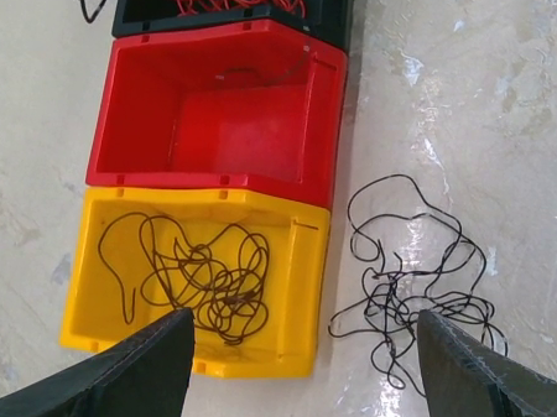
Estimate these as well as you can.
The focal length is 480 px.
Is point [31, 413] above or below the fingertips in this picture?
Below.
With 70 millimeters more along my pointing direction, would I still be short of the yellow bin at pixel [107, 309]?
Yep.
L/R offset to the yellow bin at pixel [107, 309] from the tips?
Left by 162 millimeters.
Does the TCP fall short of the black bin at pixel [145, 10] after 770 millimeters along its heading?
Nope.
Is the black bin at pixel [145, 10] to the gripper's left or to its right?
Left.
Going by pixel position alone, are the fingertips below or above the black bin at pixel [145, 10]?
Below.
